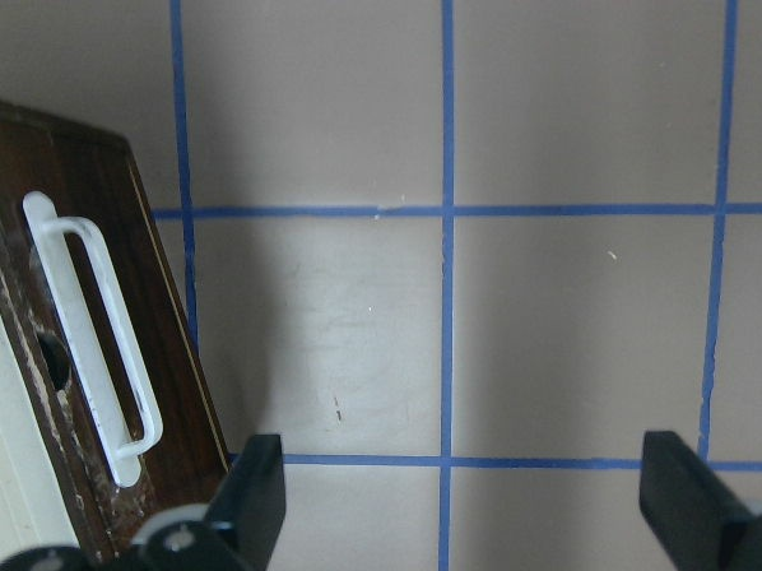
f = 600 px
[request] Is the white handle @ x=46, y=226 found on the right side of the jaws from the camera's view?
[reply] no
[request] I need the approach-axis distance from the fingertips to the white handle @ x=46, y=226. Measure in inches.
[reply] 9 in
